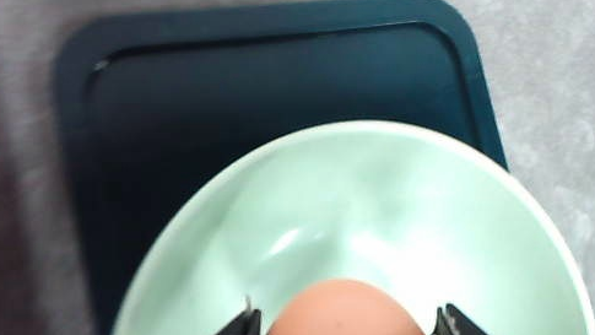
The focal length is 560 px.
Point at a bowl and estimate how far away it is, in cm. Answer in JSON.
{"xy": [393, 206], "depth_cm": 19.5}
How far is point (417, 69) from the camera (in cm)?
23.4
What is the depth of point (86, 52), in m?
0.19
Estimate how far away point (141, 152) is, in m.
0.19
